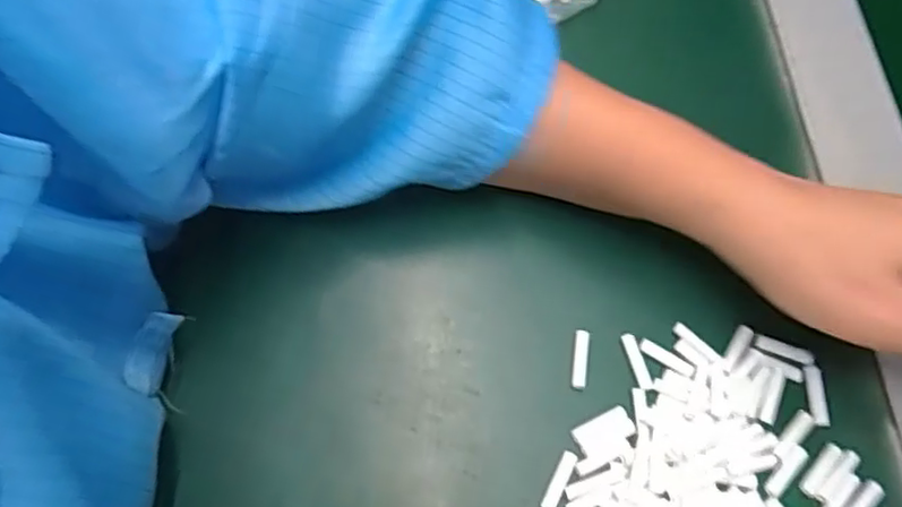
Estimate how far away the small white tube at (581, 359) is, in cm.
28.3
